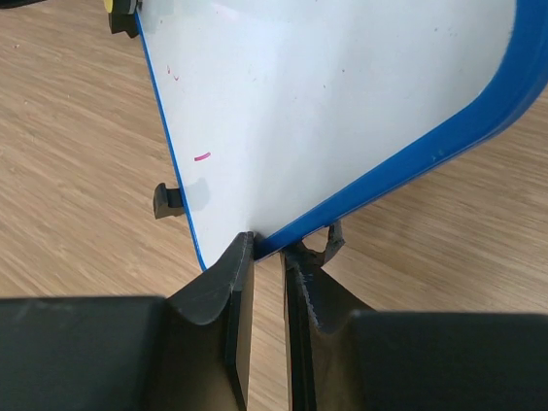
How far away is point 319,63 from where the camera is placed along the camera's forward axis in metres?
0.098

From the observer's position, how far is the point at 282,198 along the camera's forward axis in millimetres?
126

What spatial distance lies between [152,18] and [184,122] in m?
0.076

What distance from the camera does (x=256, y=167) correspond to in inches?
5.49

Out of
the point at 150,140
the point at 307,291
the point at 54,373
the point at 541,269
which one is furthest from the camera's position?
the point at 150,140

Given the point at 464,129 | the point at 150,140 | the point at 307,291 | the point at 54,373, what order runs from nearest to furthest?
the point at 54,373 → the point at 464,129 → the point at 307,291 → the point at 150,140

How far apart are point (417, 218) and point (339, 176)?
0.116 metres

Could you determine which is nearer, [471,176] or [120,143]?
[471,176]

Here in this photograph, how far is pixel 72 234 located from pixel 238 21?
0.246m

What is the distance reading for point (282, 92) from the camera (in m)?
0.115

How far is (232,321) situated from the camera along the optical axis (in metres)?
0.076

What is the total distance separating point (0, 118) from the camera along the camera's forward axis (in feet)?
1.172

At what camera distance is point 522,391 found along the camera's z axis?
0.029 metres

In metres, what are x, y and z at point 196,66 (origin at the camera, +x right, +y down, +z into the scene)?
(-0.035, -0.063, 0.173)

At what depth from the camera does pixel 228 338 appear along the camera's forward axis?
70 millimetres

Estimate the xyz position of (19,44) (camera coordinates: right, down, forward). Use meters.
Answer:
(-0.239, -0.151, 0.353)

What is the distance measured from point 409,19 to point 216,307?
0.068 m

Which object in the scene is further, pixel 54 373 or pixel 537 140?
pixel 537 140

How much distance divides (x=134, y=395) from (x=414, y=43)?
0.072 meters

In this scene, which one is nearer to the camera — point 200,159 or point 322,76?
point 322,76

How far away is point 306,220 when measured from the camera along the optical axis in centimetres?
11.4

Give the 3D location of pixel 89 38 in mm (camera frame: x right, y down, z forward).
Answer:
(-153, -139, 313)
